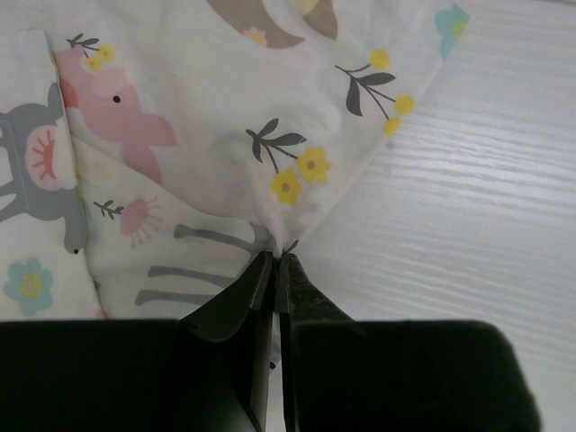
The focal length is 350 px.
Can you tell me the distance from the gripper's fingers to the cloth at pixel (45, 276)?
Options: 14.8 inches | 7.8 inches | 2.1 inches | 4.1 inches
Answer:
4.1 inches
